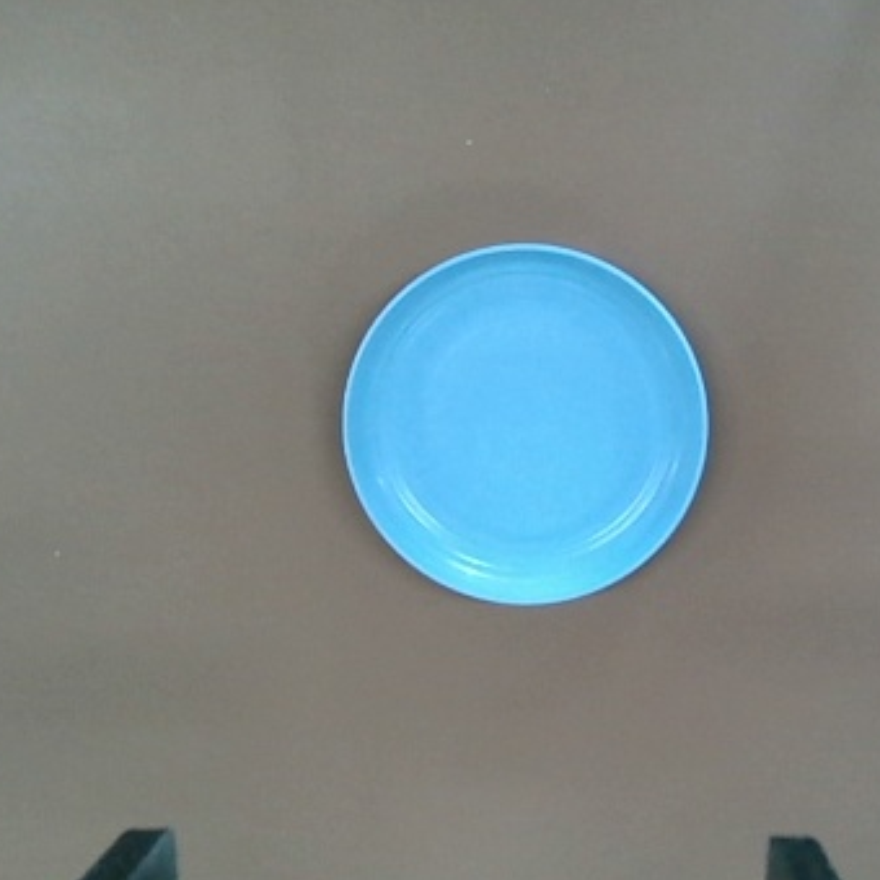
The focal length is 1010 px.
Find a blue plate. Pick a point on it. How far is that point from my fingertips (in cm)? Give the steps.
Where the fingertips would meet: pixel (481, 860), depth: about 16.4 cm
Blue plate: pixel (526, 402), depth: about 56.2 cm
Forward = object depth - fingertip depth = 56.2 - 16.4 = 39.8 cm
Right of the fingertips: about -0.1 cm
Down from the fingertips: about -11.2 cm
Total distance = sqrt(forward^2 + right^2 + down^2) = sqrt(39.8^2 + (-0.1)^2 + (-11.2)^2) = 41.3 cm
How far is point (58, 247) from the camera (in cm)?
54.5
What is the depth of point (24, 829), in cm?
63.0
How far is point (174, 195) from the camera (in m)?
0.539
